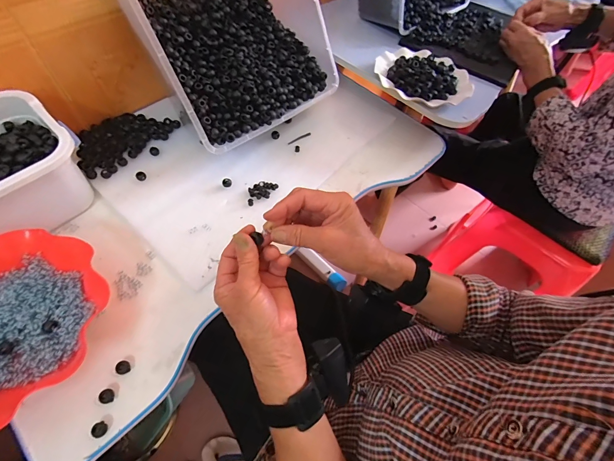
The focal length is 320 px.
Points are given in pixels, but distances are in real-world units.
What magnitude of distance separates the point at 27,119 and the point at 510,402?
0.709 metres

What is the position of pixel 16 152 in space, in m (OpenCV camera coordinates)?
(-0.386, -0.103, 0.419)

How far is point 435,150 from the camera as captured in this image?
0.633 meters

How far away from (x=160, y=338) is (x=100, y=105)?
44.9 centimetres

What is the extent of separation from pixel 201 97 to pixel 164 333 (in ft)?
1.190

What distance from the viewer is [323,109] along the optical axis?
0.646 meters

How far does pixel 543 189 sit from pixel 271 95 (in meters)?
0.602

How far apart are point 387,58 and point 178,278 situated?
1.883 ft

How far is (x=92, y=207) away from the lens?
0.510 meters

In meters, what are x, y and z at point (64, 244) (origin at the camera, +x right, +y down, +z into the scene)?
(-0.317, 0.019, 0.413)

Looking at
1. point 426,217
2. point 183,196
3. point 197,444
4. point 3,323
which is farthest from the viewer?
point 426,217

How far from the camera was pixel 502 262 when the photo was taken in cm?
122.1

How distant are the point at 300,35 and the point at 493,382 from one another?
2.292ft

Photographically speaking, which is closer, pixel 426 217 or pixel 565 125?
pixel 565 125

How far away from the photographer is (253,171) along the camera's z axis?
556 mm

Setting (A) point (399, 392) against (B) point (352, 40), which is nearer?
(A) point (399, 392)

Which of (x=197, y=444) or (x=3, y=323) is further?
(x=197, y=444)

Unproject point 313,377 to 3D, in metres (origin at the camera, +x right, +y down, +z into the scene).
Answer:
(0.007, 0.155, 0.333)

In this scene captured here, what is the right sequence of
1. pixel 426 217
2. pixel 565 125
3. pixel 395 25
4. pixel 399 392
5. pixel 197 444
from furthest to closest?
pixel 426 217, pixel 197 444, pixel 395 25, pixel 565 125, pixel 399 392

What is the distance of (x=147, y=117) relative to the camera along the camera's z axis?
62.0cm

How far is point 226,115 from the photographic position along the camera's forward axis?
1.690 ft

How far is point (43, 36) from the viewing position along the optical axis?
46.8 centimetres

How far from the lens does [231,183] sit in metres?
0.537
